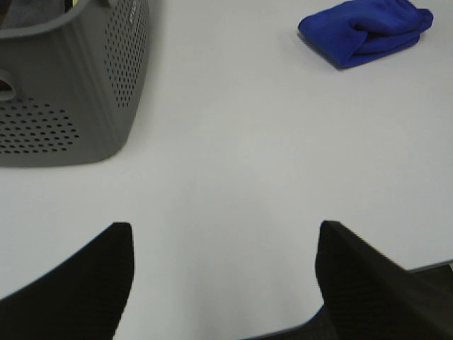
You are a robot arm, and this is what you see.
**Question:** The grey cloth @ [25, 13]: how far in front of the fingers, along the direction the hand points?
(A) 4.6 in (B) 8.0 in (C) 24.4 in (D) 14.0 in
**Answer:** D

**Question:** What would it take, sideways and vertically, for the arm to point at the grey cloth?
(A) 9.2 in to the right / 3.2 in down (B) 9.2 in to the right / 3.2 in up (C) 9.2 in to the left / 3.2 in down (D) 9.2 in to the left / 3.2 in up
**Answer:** D

